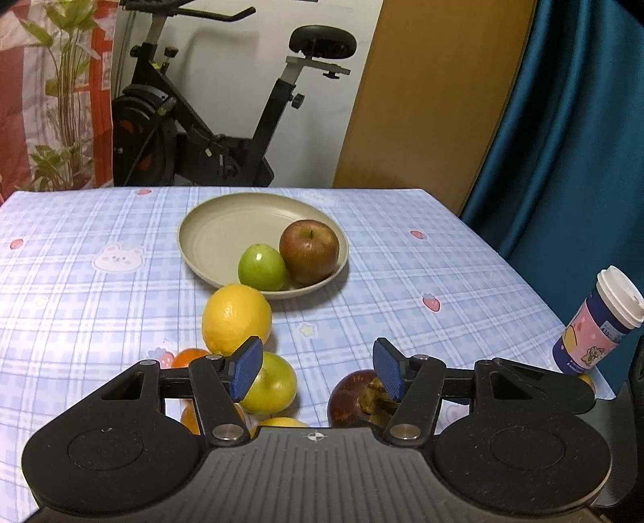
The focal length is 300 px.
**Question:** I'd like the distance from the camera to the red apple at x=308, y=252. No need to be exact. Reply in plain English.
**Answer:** Depth: 278 mm.

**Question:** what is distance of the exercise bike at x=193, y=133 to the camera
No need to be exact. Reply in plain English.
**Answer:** 750 mm.

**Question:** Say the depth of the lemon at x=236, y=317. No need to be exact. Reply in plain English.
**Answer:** 205 mm or so.

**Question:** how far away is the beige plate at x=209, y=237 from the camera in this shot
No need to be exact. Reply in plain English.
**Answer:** About 330 mm from the camera.

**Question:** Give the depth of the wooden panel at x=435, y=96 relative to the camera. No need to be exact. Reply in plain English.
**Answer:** Roughly 498 mm from the viewpoint.

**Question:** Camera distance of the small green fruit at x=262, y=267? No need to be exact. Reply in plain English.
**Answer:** Looks like 263 mm.

